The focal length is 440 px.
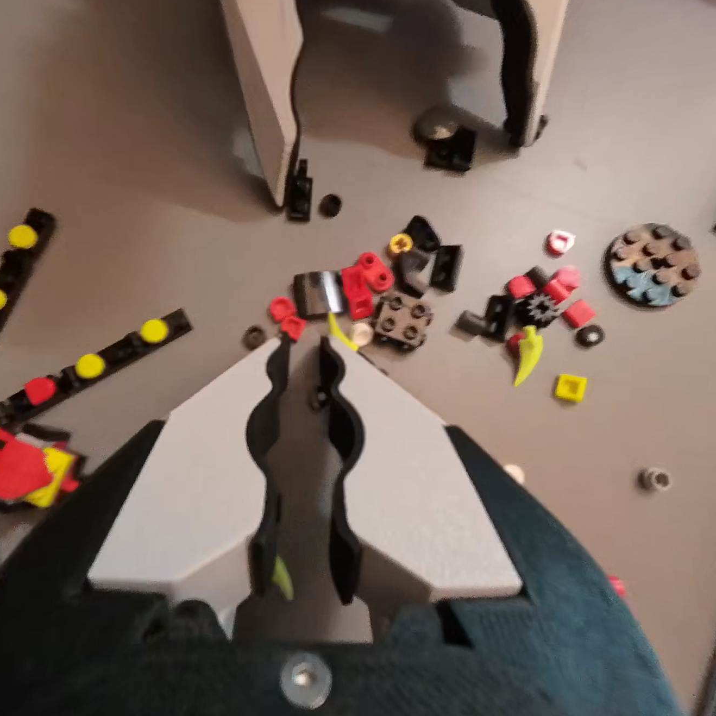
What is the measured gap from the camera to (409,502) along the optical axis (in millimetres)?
77

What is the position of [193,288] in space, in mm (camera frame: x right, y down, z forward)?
(-61, -25, 155)

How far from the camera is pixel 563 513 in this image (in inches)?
6.13

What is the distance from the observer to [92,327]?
0.147m

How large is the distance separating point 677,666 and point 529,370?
0.105 m

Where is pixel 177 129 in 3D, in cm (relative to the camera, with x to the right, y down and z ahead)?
(-7.1, -8.9, 16.7)

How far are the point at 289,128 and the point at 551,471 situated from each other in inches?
5.68

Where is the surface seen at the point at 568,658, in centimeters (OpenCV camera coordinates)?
(2.6, 3.8, 5.8)

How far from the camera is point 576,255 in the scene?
0.177m

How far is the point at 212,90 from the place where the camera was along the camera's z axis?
0.172 metres

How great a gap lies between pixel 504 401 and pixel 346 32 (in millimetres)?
161

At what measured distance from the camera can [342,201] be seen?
16.7 cm

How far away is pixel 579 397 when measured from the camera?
16.0 cm

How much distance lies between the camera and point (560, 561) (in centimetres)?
7.0

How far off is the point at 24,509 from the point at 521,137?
22.0 centimetres

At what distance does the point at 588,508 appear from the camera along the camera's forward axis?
157 millimetres
